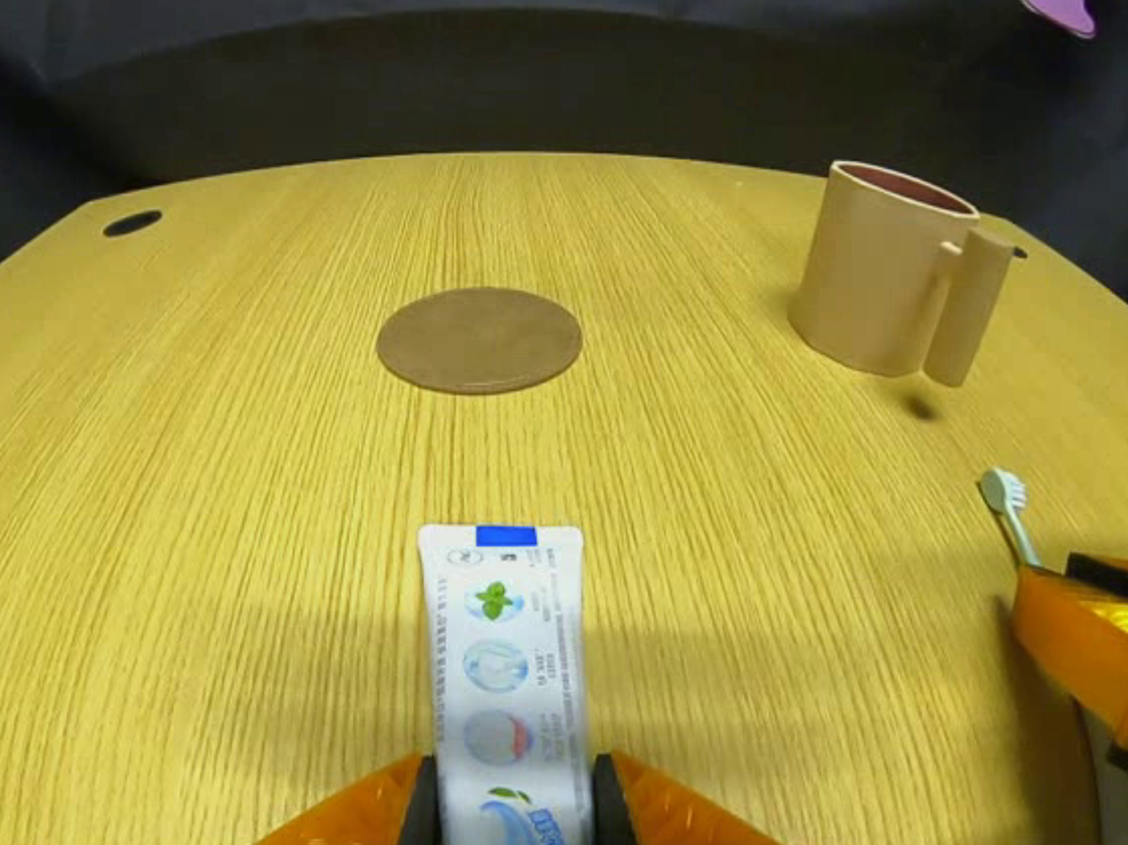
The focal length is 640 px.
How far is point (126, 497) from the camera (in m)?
0.217
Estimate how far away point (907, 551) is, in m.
0.204
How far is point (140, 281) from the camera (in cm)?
34.6
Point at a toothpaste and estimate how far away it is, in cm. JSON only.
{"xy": [509, 739], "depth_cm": 12.8}
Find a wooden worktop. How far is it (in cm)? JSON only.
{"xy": [87, 579], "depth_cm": 19.0}
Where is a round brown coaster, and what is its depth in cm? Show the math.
Pixel: (481, 339)
Endpoints: (376, 341), (582, 341)
Size in pixels = 582 - 376 = 206 px
Actual size ≈ 9.5 cm
Depth = focal length × actual size / size in pixels = 640 × 9.5 / 206 = 29.5 cm
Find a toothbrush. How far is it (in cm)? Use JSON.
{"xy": [1007, 515], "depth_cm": 20.8}
